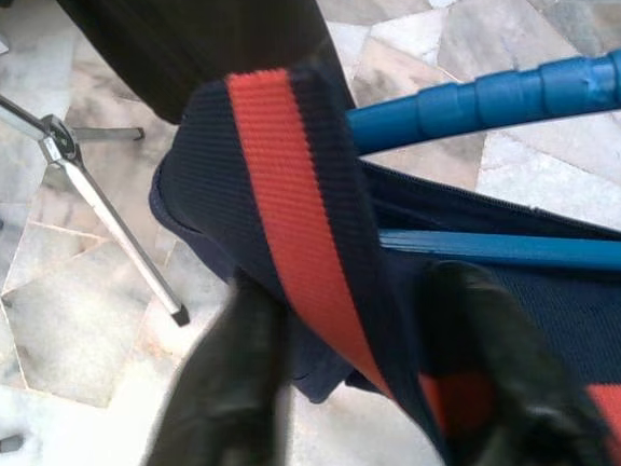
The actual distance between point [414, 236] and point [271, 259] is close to 51 mm.
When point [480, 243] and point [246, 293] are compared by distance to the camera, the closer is point [246, 293].
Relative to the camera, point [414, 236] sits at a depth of 107 mm.
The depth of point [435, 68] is 1000 mm.
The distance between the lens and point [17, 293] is 932 mm.
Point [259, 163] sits 61 mm from the camera.
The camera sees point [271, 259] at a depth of 67 mm.
